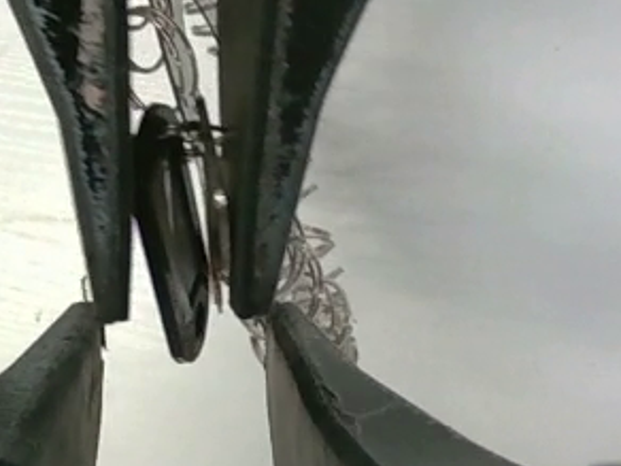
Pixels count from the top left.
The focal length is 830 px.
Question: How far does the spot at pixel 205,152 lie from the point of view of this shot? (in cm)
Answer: 12.1 cm

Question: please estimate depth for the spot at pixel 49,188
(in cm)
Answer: 32.9 cm

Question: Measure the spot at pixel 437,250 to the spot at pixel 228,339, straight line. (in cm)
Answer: 9.0 cm

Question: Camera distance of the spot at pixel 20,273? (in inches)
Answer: 13.1 in

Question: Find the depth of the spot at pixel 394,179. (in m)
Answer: 0.335 m

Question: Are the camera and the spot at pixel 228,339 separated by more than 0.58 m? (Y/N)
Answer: N

